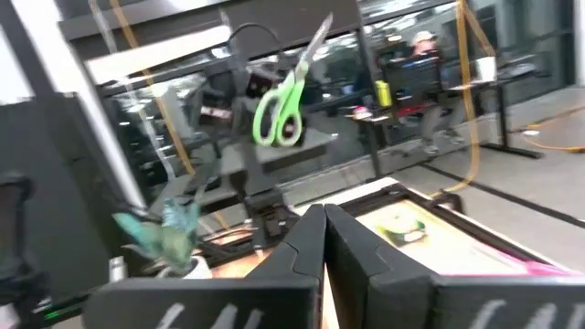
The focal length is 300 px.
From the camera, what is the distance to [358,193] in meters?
0.894

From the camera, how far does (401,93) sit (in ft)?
7.490

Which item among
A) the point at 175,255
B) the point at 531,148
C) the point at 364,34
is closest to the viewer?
the point at 175,255

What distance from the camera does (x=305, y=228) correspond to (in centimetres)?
8.2

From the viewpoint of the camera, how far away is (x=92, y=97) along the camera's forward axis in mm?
3218

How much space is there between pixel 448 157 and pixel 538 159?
31.79 inches

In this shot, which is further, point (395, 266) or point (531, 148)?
point (531, 148)

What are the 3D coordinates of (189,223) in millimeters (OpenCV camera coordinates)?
(-221, 121, 598)

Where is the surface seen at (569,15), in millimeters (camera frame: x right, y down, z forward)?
(3569, -1961, 3844)

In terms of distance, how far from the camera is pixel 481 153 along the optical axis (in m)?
3.116

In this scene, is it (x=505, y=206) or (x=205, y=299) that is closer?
(x=205, y=299)

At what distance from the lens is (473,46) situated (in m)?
3.217

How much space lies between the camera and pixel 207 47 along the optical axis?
3.108 m

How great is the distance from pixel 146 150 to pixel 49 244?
123.05 inches

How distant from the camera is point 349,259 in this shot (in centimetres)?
7.0

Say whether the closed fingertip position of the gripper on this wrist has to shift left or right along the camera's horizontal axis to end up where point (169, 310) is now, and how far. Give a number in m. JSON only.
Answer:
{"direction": "left", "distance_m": 0.026}

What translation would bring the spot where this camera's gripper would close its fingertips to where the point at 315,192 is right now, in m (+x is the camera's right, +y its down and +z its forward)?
(0.187, 0.298, 3.211)

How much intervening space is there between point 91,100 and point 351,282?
3930mm

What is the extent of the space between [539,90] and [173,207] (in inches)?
202.61

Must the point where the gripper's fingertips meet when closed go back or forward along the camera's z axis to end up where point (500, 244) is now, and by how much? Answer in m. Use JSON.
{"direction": "forward", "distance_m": 0.401}

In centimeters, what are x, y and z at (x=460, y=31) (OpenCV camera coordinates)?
(188.0, -154.1, 338.9)

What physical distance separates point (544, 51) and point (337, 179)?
10.968 ft

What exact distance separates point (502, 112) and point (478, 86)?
28.37 inches

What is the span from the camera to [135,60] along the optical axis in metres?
3.259

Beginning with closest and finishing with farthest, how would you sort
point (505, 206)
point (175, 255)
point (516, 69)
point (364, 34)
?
point (175, 255), point (505, 206), point (516, 69), point (364, 34)

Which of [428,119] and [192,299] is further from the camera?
[428,119]

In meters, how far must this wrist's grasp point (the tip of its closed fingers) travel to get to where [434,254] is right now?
0.530
